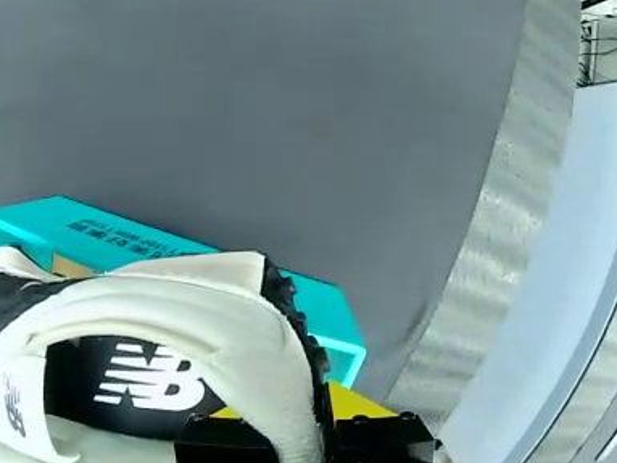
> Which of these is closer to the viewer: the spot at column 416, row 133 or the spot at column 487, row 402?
Of the two, the spot at column 416, row 133 and the spot at column 487, row 402, the one nearest the camera is the spot at column 416, row 133.
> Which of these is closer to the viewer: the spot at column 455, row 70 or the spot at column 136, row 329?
Of the two, the spot at column 455, row 70 and the spot at column 136, row 329, the one nearest the camera is the spot at column 136, row 329.
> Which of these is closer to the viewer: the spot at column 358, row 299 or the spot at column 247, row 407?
Of the two, the spot at column 358, row 299 and the spot at column 247, row 407, the one nearest the camera is the spot at column 247, row 407.
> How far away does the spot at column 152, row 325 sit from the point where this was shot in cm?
The spot at column 152, row 325 has a depth from the camera of 9 centimeters.
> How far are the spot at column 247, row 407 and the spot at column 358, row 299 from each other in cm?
The Euclidean distance from the spot at column 247, row 407 to the spot at column 358, row 299 measures 32 centimeters.
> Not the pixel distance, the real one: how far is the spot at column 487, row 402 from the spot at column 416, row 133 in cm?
distance from the spot at column 487, row 402 to the spot at column 416, row 133 is roughly 68 centimeters
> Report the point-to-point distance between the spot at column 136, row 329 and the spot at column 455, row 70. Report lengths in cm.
The actual distance between the spot at column 136, row 329 and the spot at column 455, row 70 is close to 41 centimeters.
